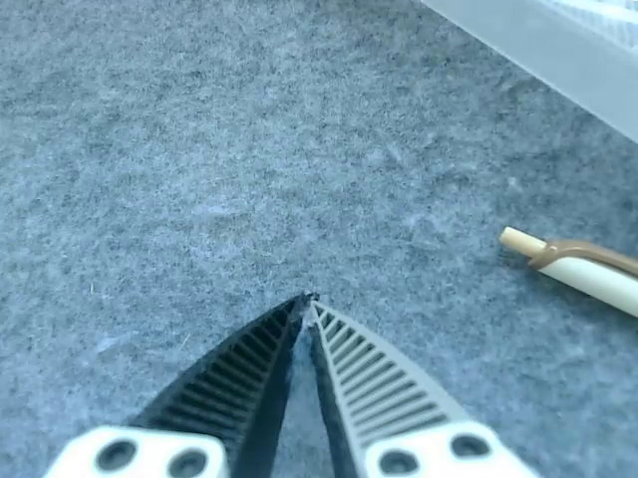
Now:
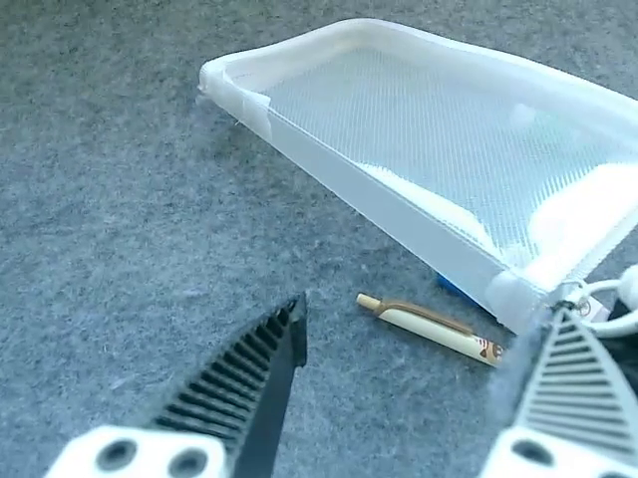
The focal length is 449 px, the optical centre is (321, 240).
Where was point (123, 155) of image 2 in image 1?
out of view
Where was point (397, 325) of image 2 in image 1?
[572, 286]
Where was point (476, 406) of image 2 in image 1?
out of view
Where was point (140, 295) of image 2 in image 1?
[145, 210]
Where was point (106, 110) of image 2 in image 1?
out of view
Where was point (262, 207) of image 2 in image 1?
[339, 79]
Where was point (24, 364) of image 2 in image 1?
out of view
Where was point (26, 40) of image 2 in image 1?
out of view
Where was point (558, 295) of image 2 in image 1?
out of view
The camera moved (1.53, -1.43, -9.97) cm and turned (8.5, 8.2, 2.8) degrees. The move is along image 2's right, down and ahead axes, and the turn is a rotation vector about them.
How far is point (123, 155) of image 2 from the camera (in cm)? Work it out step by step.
Same point in image 1: out of view, so can't triangulate
Depth by eye ≈ 28.8 cm
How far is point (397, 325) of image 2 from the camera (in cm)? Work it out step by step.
Same point in image 1: (572, 286)
Lens distortion: small
Corrected for the turn = (572, 286) rotated by (-8.5, -8.2, -2.8) degrees = (501, 339)
Parallax in x = 501 − 397 = 104 px
Pixels from centre = 501 − 321 = 180 px
Depth = (focal length × move right − pixels from centre × move ahead) / parallax = (449 × 1.53 − 180 × (-9.97)) / 104 = (686.97 − (-1794.6)) / 104 = 2481.57 / 104 = 23.9 cm
